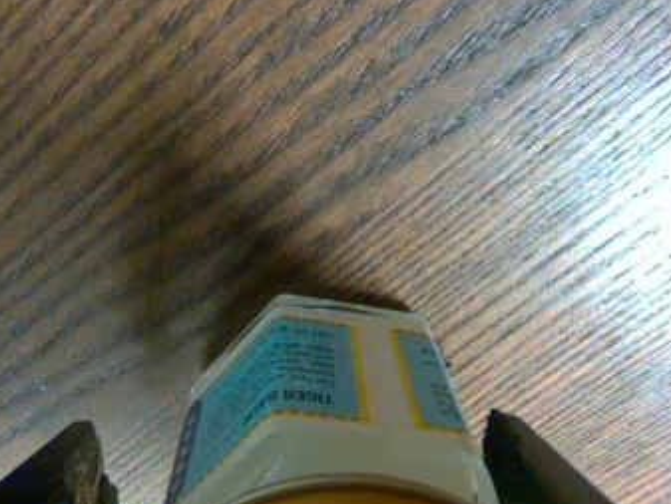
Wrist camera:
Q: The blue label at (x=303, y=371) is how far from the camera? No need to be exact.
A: 79 mm or so.
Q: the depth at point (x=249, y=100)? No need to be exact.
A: 88 mm from the camera.
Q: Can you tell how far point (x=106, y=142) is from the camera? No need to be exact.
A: I'd estimate 89 mm.
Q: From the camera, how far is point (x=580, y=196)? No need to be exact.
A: Close to 97 mm.
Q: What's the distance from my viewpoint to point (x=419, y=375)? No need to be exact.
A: Somewhere near 83 mm.
